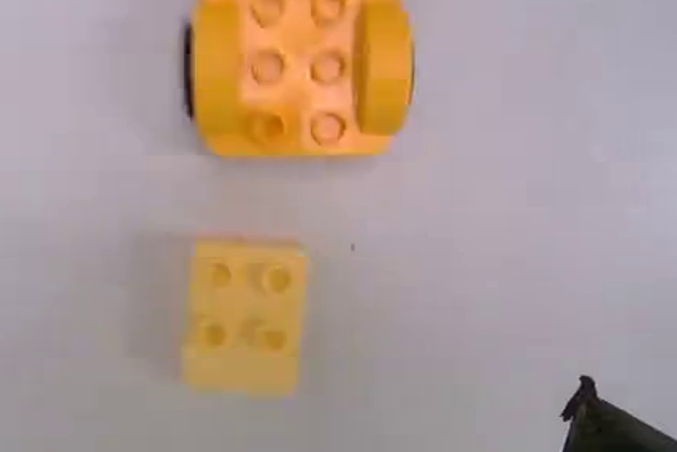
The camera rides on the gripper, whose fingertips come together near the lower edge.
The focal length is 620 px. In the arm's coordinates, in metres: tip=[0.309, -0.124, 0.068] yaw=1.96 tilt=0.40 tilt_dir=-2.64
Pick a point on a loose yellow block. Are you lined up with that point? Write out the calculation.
Loose yellow block: pixel (244, 322)
Going straight down, the gripper lands at: (277, 315)
Error right in the picture ≈ -0.009 m
Error up in the picture ≈ -0.002 m
Picture right, in the arm's axes = (cos(yaw), sin(yaw)) = (cos(1.96), sin(1.96)) = (-0.379, 0.925)
Picture up, in the arm's axes = (-sin(yaw), cos(yaw)) = (-0.925, -0.379)
Move = error right × picture right + error up × picture up = -0.009 × (-0.379, 0.925) + (-0.002) × (-0.925, -0.379) = (0.005, -0.008) m
Target = tip + move = (0.309, -0.124) + (0.005, -0.008) = (0.314, -0.132) m
Length of the move = √(0.005² + (-0.008)²) = 0.009 m
Lined up (within 0.02 m)? 0.009 < 0.02, so yes
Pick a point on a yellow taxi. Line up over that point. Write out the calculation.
Yellow taxi: pixel (298, 81)
Going straight down, the gripper lands at: (277, 315)
Error right in the picture ≈ 0.006 m
Error up in the picture ≈ 0.065 m
Picture right, in the arm's axes = (cos(yaw), sin(yaw)) = (cos(1.96), sin(1.96)) = (-0.379, 0.925)
Picture up, in the arm's axes = (-sin(yaw), cos(yaw)) = (-0.925, -0.379)
Move = error right × picture right + error up × picture up = 0.006 × (-0.379, 0.925) + 0.065 × (-0.925, -0.379) = (-0.062, -0.019) m
Target = tip + move = (0.309, -0.124) + (-0.062, -0.019) = (0.247, -0.143) m
Length of the move = √((-0.062)² + (-0.019)²) = 0.065 m
Lined up before moving (within 0.02 m)? 0.065 ≥ 0.02, so no
